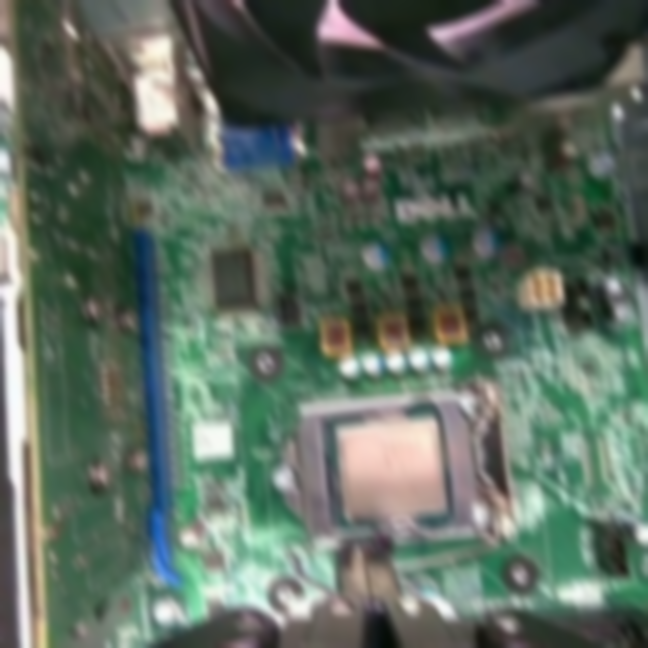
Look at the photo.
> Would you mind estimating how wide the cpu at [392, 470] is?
around 33 mm
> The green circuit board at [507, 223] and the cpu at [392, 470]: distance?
around 90 mm
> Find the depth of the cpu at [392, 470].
around 172 mm
